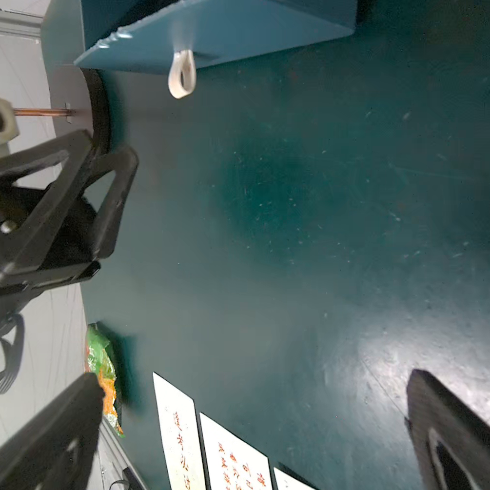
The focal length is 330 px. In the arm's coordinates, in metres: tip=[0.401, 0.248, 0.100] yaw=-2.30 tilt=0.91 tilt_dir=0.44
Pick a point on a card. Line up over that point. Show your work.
Card: at (176, 405)
Spot straight below the gripper: (397, 306)
Error right in the picture ≈ -0.228 m
Error up in the picture ≈ -0.186 m
Picture right, in the arm's axes = (cos(yaw), sin(yaw)) = (cos(-2.30), sin(-2.30)) = (-0.666, -0.746)
Picture up, in the arm's axes = (-sin(yaw), cos(yaw)) = (0.746, -0.666)
Move = error right × picture right + error up × picture up = -0.228 × (-0.666, -0.746) + (-0.186) × (0.746, -0.666) = (0.013, 0.294) m
New position = tip + move = (0.401, 0.248) + (0.013, 0.294) = (0.414, 0.542) m
Length of the move = √(0.013² + 0.294²) = 0.294 m
Lined up to begin with (within 0.02 m)? 0.294 ≥ 0.02, so no
